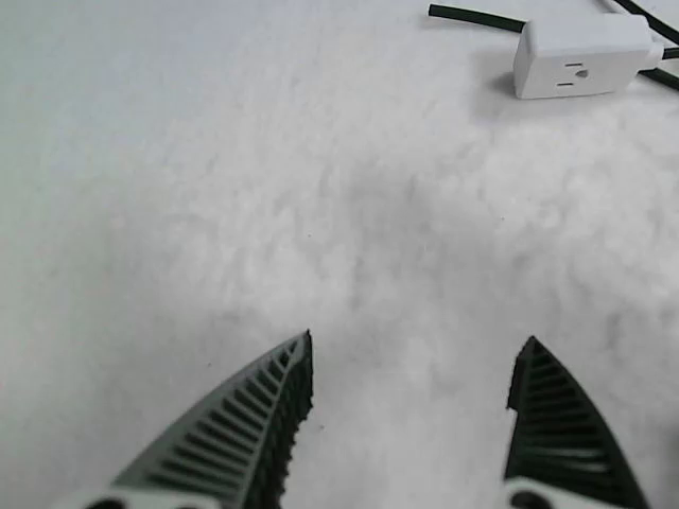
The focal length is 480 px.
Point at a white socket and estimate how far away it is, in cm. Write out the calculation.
Position in the image: (582, 56)
Edge pixels: (514, 62), (663, 48)
Apparent size = √((663 - 514)² + (62 - 48)²) = 150 px
Real size ≈ 5.4 cm
Depth = focal length · real size / apparent size = 480 · 5.4 / 150 = 17.3 cm
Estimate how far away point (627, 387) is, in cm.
15.2
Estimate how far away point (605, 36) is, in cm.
17.5
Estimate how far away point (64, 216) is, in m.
0.188
